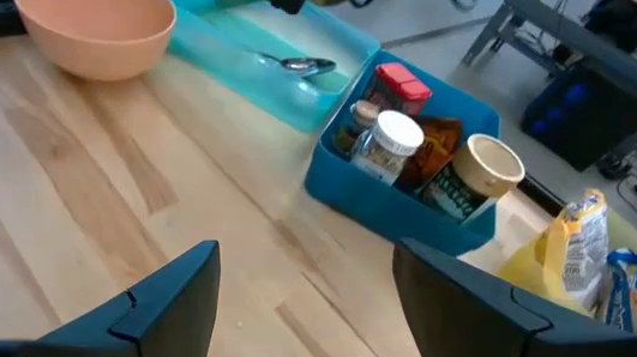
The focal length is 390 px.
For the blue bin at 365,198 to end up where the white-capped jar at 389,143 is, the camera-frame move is 0.4 inches to the right, 1.9 inches up and 1.7 inches back.
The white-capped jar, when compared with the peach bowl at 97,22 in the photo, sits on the right.
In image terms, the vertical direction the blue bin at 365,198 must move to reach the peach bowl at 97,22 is up.
